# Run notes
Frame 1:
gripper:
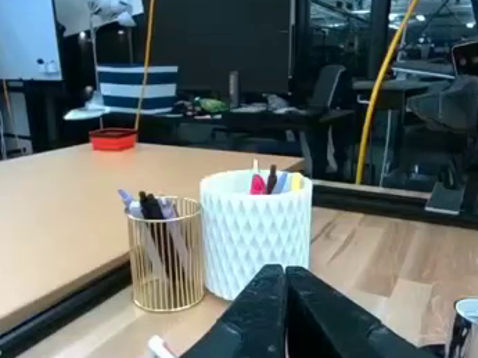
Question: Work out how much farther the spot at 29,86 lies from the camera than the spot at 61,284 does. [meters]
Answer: That's about 4.71 m.

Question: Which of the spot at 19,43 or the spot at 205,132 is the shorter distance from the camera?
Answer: The nearer one is the spot at 205,132.

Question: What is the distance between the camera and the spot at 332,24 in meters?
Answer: Close to 3.36 m.

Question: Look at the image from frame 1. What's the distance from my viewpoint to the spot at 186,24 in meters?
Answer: About 3.10 m from the camera.

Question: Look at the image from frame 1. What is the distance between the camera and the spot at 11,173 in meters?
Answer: It's 1.07 m away.

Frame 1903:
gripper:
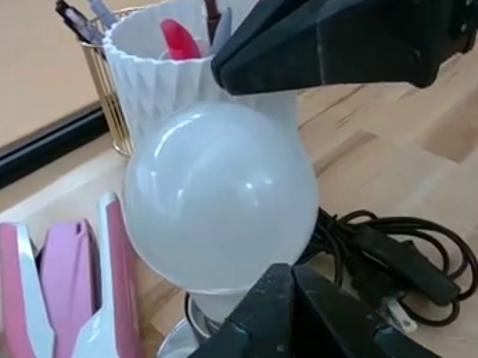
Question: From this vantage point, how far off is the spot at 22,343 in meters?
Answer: It's roughly 0.21 m from the lens.

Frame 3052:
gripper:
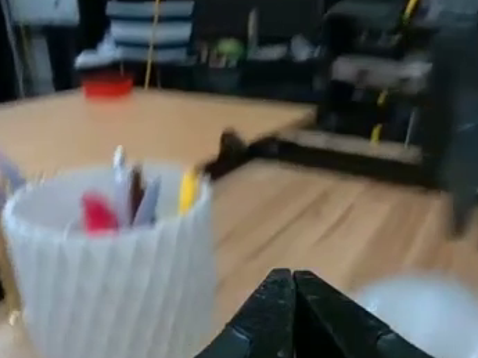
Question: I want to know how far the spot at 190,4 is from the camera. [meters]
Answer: I'd say 2.53 m.

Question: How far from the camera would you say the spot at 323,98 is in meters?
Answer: Somewhere near 0.23 m.

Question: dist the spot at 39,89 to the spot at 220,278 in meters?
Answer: About 4.64 m, straight-line.

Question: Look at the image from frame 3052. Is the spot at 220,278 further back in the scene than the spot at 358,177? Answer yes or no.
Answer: No.

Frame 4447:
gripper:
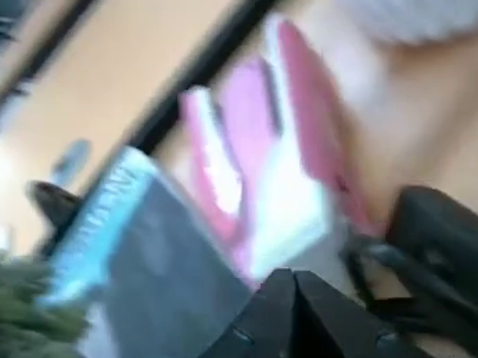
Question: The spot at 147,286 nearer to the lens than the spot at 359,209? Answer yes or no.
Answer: No.

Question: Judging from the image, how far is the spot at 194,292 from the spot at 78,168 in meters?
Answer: The distance is about 0.28 m.

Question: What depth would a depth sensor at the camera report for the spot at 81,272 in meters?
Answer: I'd estimate 0.28 m.

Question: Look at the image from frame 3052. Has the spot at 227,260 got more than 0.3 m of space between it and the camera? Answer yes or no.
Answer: Yes.

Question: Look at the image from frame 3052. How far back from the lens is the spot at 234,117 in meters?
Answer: Depth: 1.01 m.

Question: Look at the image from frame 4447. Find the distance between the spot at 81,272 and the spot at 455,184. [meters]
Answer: I get 0.23 m.

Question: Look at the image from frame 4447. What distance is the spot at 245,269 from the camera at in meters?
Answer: The depth is 0.15 m.

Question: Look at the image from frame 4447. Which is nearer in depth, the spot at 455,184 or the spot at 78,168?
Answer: Should be the spot at 455,184.

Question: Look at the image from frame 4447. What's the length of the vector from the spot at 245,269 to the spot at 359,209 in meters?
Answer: roughly 0.05 m

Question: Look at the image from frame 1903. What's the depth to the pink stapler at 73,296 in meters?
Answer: 0.24 m, roughly.

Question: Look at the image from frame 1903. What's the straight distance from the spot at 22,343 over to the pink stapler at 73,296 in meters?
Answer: I'd say 0.03 m.

